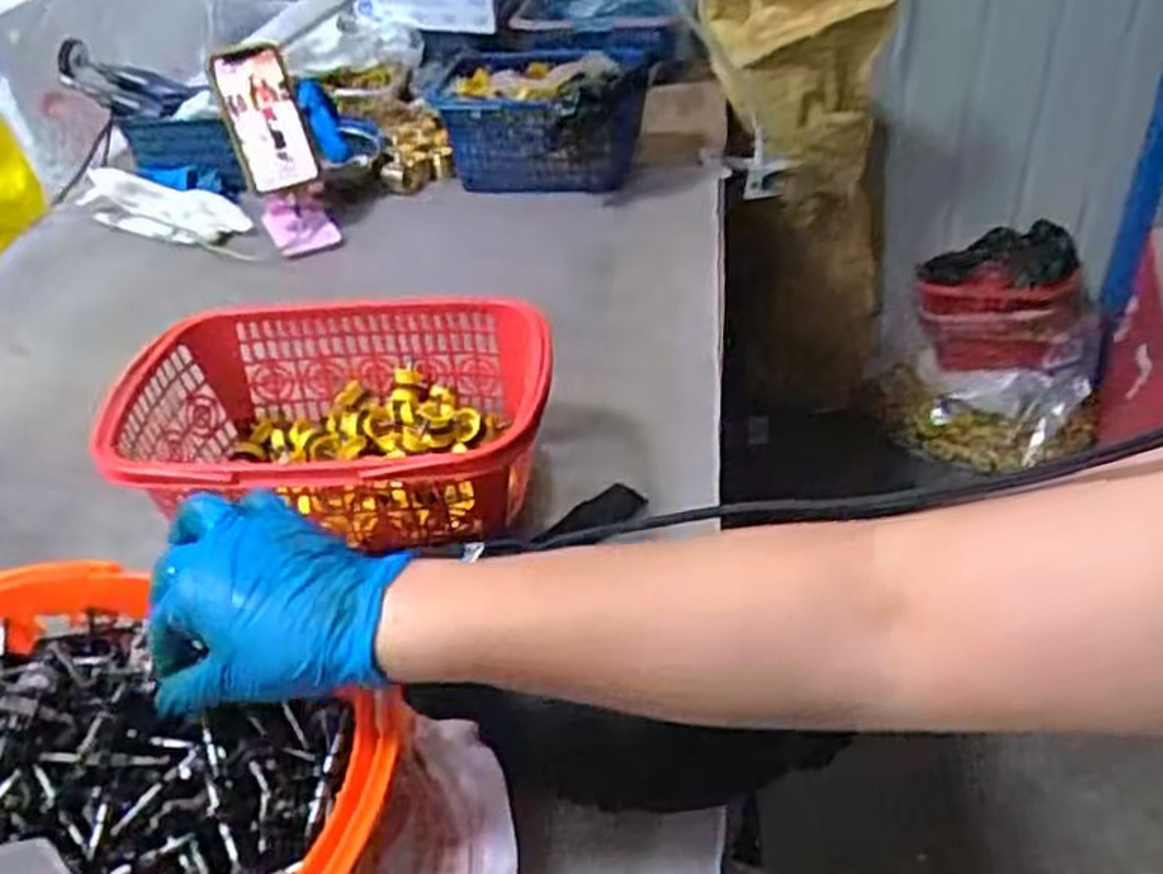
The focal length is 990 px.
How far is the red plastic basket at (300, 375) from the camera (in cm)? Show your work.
Edges: (89, 438), (541, 421)
Actual size ≈ 31.6 cm
Size in the image = sqrt((541 - 89)^2 + (438 - 421)^2) = 452 px
Depth = focal length * actual size / size in the image = 990 * 31.6 / 452 = 69.2 cm
